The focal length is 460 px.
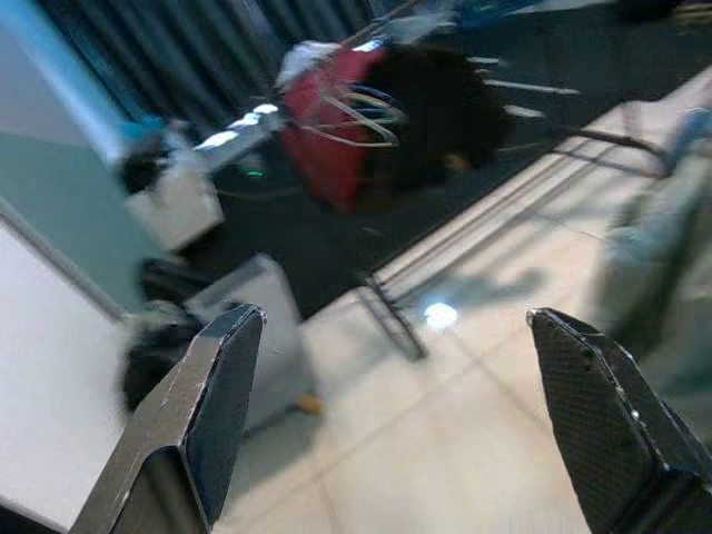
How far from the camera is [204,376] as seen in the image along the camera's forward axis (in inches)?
3.03

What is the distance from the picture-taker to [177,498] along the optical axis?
0.07m

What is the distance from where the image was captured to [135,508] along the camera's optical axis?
64 millimetres

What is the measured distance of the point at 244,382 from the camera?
9.6 cm

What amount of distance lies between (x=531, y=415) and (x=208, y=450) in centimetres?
109.8

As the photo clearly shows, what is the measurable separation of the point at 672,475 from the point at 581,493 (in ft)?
0.08

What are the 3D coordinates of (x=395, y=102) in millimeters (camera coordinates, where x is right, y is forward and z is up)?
(80, 1041, 363)

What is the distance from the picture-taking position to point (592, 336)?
9.0 cm

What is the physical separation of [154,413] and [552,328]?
83 mm

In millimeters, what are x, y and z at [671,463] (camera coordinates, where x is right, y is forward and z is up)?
(45, 65, -30)

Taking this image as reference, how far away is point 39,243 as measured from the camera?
1.24 m

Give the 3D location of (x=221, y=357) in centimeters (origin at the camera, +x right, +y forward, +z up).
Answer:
(-2.5, 8.1, -1.7)

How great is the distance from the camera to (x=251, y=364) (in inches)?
4.12

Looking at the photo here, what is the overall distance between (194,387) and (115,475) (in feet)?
0.05

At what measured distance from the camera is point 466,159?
106.3 centimetres

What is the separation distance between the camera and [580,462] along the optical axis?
0.283 ft
